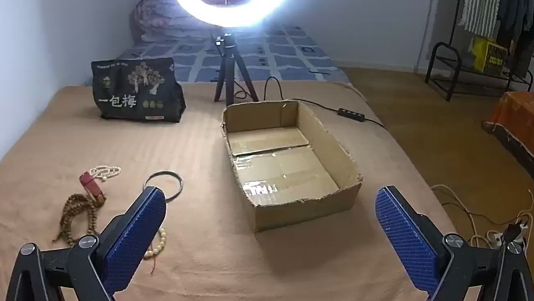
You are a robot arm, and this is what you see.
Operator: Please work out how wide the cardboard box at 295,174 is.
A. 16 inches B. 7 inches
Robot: B
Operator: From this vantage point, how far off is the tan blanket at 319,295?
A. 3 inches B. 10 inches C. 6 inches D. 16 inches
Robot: B
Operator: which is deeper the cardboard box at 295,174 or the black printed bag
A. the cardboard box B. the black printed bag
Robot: B
